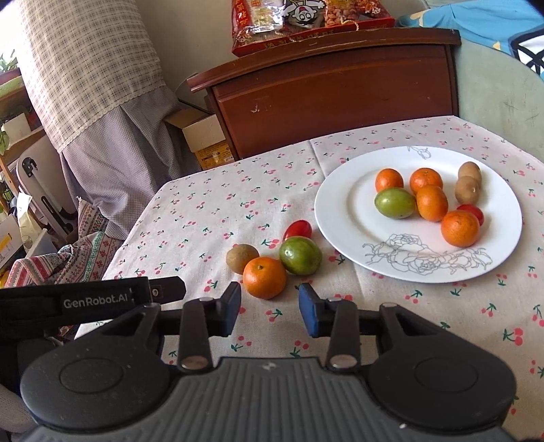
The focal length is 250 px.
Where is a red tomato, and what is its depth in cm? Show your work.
Location: (298, 229)
Endpoints: (285, 231), (311, 228)
Span in the image = √((311 - 285)² + (231 - 228)²) = 26 px
Physical span ≈ 2.3 cm
Distance from the camera = focal length · physical span / span in the image = 250 · 2.3 / 26 = 22.1 cm
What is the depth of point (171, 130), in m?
0.59
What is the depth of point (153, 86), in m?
0.54
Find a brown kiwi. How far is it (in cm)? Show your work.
Location: (242, 257)
Endpoints: (229, 269), (251, 246)
Span in the image = √((251 - 229)² + (269 - 246)²) = 32 px
Physical span ≈ 2.6 cm
Distance from the camera = focal length · physical span / span in the image = 250 · 2.6 / 32 = 20.3 cm
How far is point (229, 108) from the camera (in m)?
0.41
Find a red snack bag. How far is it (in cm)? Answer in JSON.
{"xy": [306, 23], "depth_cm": 43.2}
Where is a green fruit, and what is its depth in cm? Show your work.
Location: (300, 255)
Endpoints: (285, 240), (316, 271)
Span in the image = √((316 - 285)² + (271 - 240)²) = 44 px
Physical span ≈ 3.3 cm
Distance from the camera = focal length · physical span / span in the image = 250 · 3.3 / 44 = 18.8 cm
